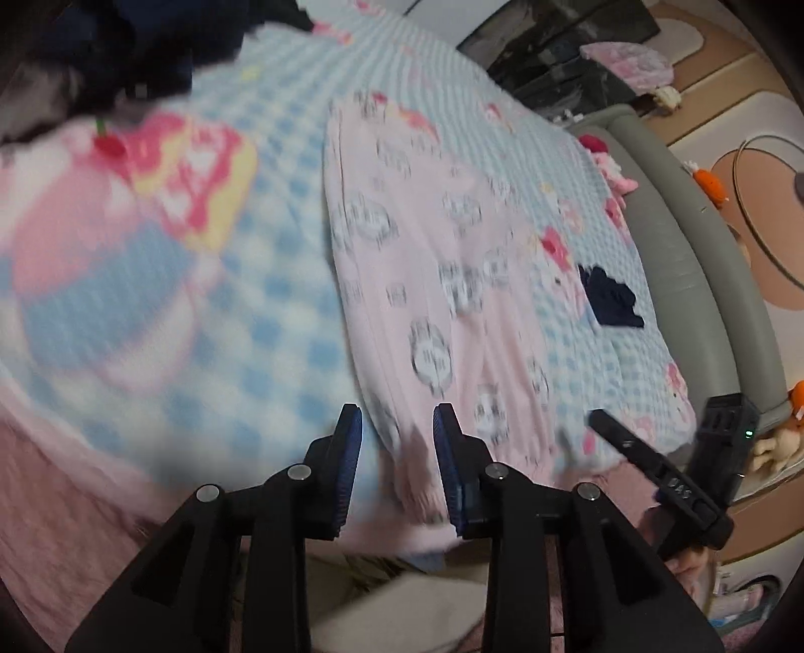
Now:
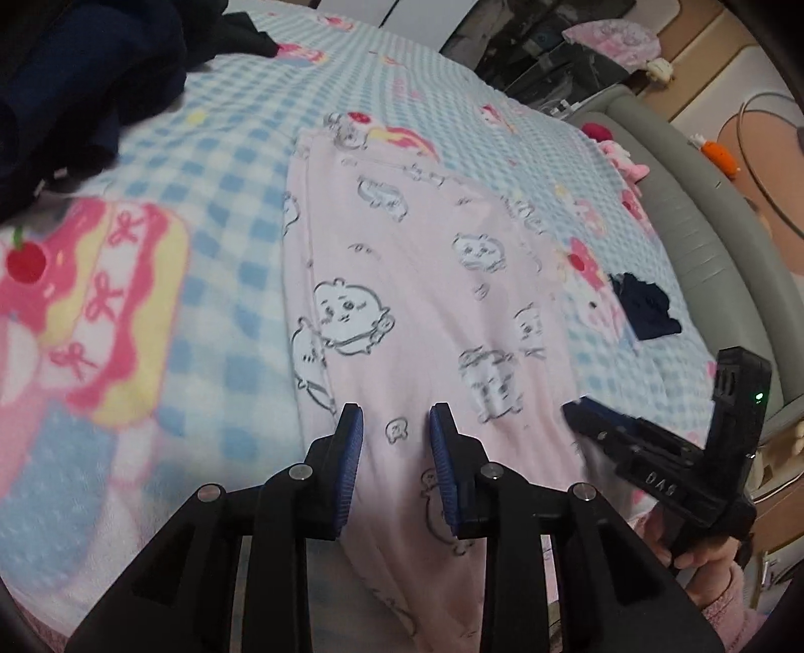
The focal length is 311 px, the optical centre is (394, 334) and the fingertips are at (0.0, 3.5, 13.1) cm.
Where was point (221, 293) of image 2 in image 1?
[279, 194]
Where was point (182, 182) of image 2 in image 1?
[247, 117]
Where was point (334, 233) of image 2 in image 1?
[359, 175]
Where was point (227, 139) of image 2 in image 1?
[278, 95]
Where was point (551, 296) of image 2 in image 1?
[519, 258]
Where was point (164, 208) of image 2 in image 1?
[235, 131]
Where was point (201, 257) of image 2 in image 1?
[265, 168]
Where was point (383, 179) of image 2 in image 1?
[395, 145]
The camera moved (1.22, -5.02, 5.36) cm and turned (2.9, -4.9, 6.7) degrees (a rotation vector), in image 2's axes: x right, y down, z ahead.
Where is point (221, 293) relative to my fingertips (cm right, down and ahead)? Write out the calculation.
Same point in image 1: (279, 194)
Lens distortion: noticeable, but triangulation still works here
Corrected for the turn = (279, 194) rotated by (-2.9, 4.9, -6.7) degrees = (297, 228)
Shift in x = 297 − 221 = 76 px
Pixels from centre = 297 − 394 = -97 px
Depth = (focal length × move right − pixels from centre × move ahead) ÷ shift = (311 × 1.22 − (-97) × 5.36) ÷ 76 = (379.42 − (-519.92)) ÷ 76 = 899.34 ÷ 76 = 11.8 cm
Right of the camera ≈ -7.4 cm
Down from the camera ≈ -1.8 cm
Offset = (right, down, depth) − fingertips = (-7.4, -1.8, 11.8) − (0.0, 3.5, 13.1) = (-7.4, -5.3, -1.3) cm
Is that point where the fingertips would close? no
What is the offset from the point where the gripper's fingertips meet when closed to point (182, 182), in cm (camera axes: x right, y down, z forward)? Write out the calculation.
Same point in image 1: (247, 117)
Lens distortion: noticeable, but triangulation still works here
Corrected for the turn = (247, 117) rotated by (-2.9, 4.9, -6.7) degrees = (261, 163)
Shift in x = 261 − 182 = 79 px
Pixels from centre = 261 − 394 = -133 px
Depth = (focal length × move right − pixels from centre × move ahead) ÷ shift = (311 × 1.22 − (-133) × 5.36) ÷ 79 = (379.42 − (-712.88)) ÷ 79 = 1092.3 ÷ 79 = 13.8 cm
Right of the camera ≈ -12.8 cm
Down from the camera ≈ -9.2 cm
Offset = (right, down, depth) − fingertips = (-12.8, -9.2, 13.8) − (0.0, 3.5, 13.1) = (-12.8, -12.7, 0.7) cm
Is that point where the fingertips would close? no
